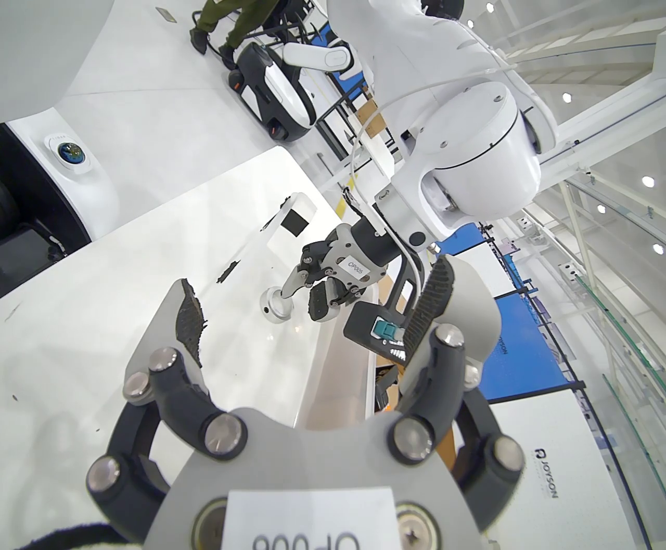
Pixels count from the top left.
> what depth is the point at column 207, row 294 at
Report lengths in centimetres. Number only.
27
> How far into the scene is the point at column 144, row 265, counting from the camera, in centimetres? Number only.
23
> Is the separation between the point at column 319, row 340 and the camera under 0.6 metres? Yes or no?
yes
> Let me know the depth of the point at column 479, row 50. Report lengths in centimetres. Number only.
19
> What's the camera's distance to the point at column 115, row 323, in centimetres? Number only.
20
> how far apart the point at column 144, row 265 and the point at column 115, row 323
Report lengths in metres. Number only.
0.06
